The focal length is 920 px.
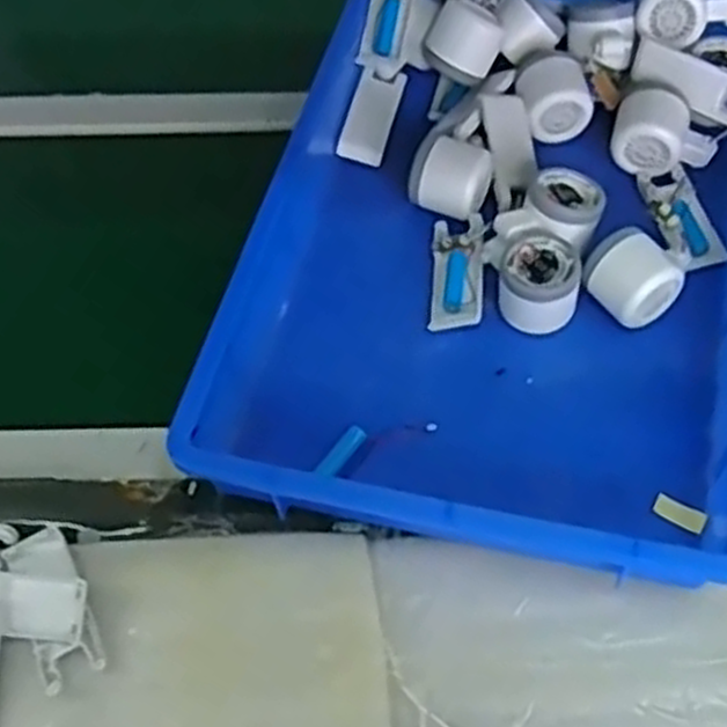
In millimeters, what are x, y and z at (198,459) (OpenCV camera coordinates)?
(-103, 60, 581)

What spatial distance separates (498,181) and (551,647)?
0.373 m

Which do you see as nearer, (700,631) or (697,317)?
(700,631)

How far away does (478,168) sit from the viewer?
0.718 m

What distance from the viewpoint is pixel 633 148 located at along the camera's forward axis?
745 mm

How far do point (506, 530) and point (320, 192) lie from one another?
0.359m

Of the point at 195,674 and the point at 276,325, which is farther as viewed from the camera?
the point at 276,325

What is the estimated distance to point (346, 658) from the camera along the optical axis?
568 mm

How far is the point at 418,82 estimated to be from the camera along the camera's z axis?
0.829 metres

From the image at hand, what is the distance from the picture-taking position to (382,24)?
809 millimetres

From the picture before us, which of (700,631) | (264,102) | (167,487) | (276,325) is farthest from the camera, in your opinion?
(264,102)

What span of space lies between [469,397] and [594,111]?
11.41 inches

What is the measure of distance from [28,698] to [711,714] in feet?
1.360

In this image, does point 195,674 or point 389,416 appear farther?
point 389,416

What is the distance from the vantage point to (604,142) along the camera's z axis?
2.545 feet

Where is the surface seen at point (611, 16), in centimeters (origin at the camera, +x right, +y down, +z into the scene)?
(21.1, -29.4, 78.3)

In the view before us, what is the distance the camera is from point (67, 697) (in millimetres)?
560

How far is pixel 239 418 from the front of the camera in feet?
2.149

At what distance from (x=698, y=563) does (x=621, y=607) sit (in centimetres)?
8.9

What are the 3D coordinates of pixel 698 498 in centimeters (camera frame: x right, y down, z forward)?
(22.6, 9.1, 60.3)

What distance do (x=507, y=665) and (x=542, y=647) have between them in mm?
26

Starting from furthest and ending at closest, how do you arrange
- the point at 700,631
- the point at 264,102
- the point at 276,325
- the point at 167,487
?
the point at 264,102 > the point at 276,325 > the point at 167,487 > the point at 700,631

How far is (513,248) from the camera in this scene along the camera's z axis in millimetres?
677
